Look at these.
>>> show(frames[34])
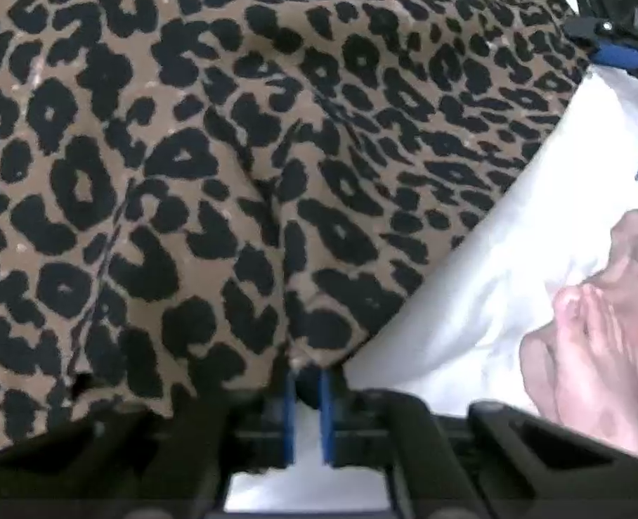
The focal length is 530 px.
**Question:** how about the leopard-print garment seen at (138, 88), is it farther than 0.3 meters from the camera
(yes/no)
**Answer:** No

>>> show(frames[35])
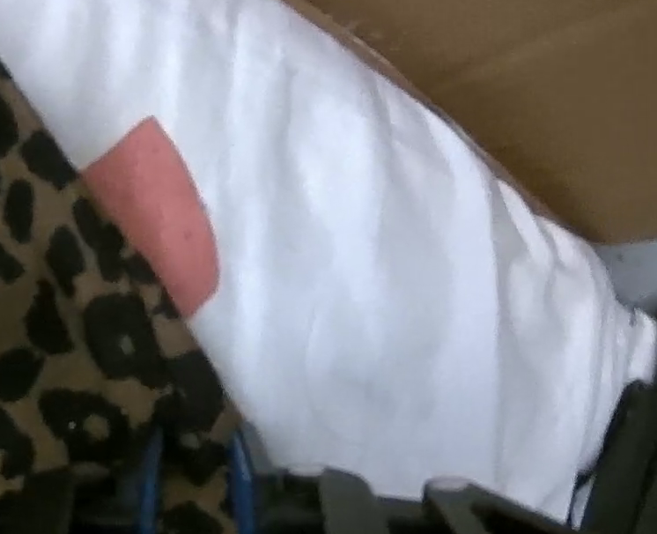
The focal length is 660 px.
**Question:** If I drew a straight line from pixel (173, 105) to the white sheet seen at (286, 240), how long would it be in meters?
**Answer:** 0.050

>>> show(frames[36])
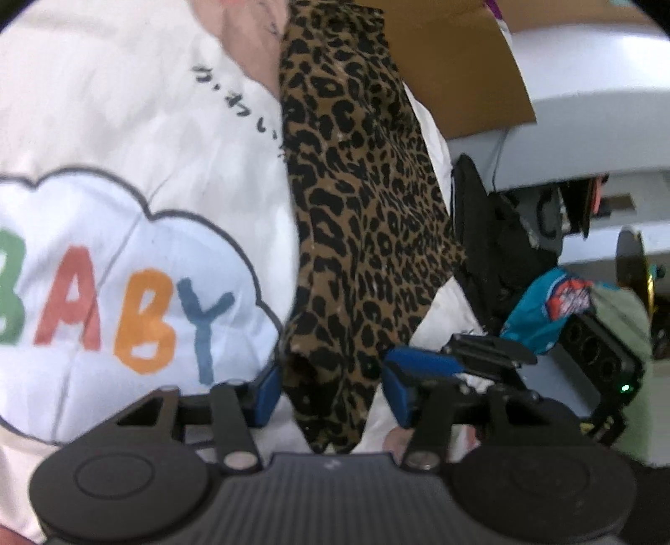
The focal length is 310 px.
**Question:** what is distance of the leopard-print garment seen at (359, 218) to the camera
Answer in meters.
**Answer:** 0.215

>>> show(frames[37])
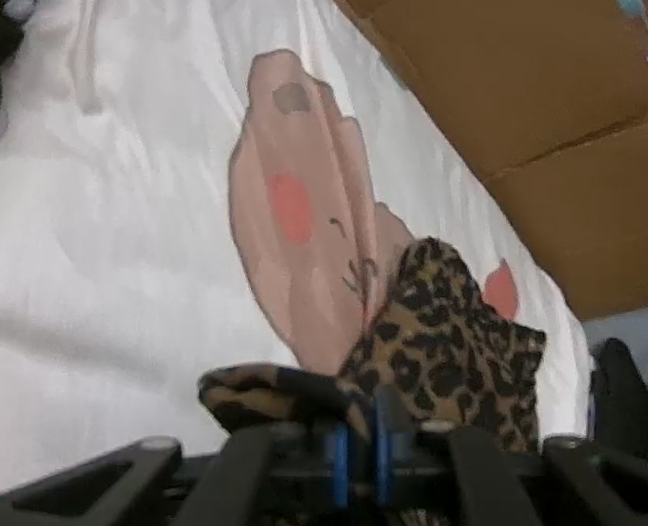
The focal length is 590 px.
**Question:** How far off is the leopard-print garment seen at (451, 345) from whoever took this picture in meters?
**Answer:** 0.337

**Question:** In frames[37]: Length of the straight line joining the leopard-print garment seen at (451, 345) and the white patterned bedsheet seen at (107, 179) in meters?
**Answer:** 0.212

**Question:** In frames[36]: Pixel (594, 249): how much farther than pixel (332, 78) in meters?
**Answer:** 1.148

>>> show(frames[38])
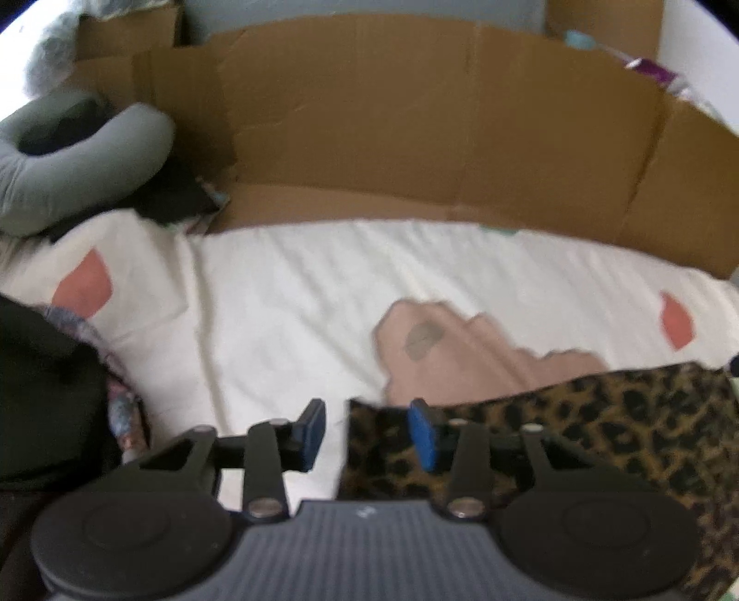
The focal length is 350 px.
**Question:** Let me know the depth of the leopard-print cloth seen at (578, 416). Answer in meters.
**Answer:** 0.174

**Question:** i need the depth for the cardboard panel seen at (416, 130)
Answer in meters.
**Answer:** 0.344

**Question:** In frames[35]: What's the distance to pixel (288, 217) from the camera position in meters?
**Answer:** 0.191

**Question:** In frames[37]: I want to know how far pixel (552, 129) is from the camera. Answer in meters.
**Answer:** 0.500

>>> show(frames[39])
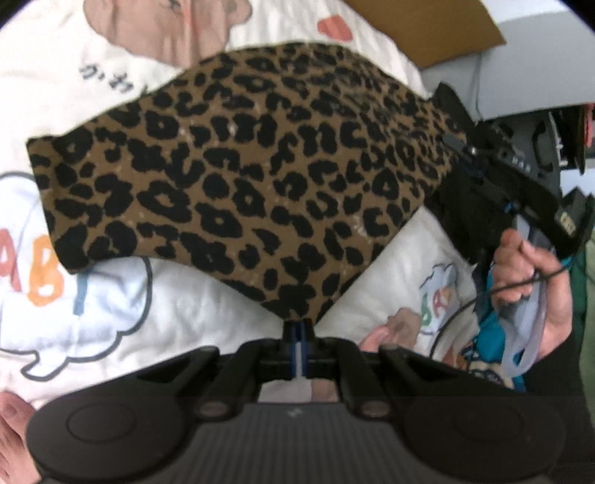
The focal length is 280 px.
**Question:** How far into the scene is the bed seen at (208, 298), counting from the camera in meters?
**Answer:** 0.159

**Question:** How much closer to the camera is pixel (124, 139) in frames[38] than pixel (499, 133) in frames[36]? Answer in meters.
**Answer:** 0.196

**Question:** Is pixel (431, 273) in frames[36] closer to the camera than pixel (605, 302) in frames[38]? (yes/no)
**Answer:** No

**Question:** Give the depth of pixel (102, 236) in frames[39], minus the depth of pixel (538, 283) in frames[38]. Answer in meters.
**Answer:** -0.143

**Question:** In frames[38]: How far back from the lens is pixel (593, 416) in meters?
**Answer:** 0.170

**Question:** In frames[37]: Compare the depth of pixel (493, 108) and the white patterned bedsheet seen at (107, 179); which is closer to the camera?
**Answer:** white patterned bedsheet seen at (107, 179)

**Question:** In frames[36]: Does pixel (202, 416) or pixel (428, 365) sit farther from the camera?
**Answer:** pixel (428, 365)

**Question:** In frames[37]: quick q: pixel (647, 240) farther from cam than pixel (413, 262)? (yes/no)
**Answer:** Yes

